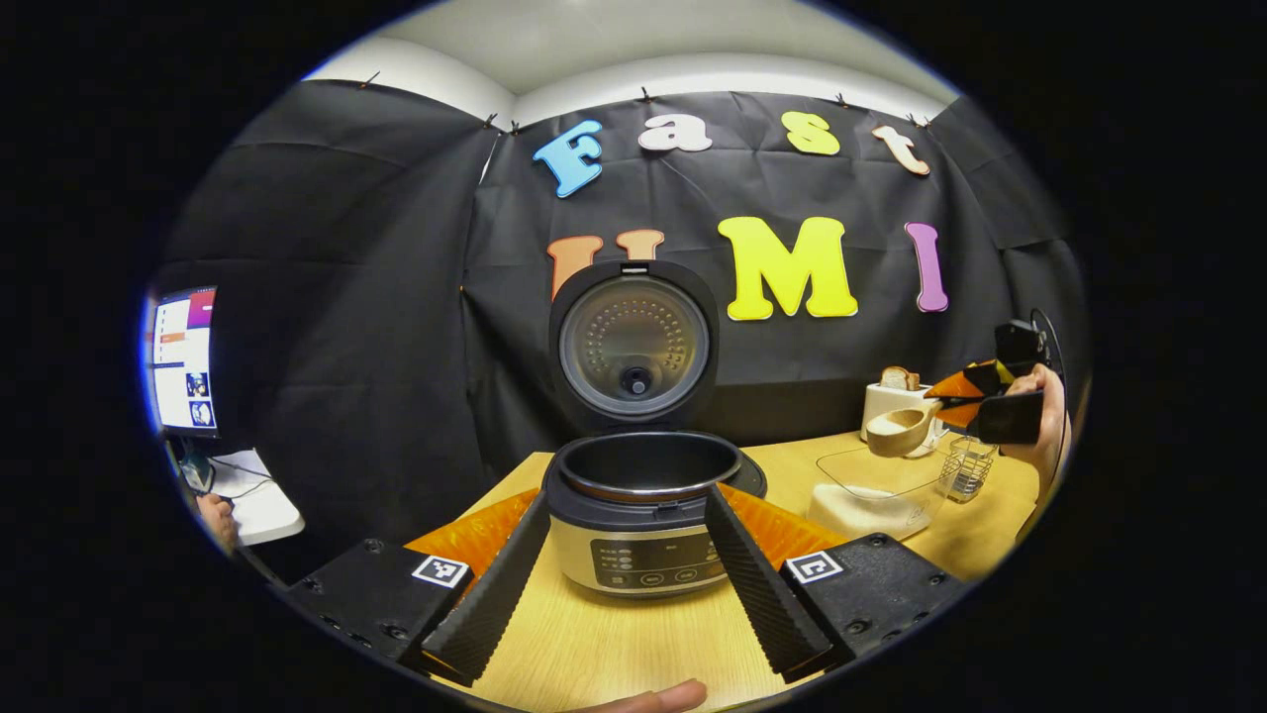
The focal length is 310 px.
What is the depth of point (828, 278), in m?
0.605
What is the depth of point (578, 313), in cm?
36.4
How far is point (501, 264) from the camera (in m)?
0.775
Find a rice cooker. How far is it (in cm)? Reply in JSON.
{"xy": [631, 476], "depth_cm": 38.1}
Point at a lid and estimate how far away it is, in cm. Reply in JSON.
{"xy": [631, 313], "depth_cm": 37.4}
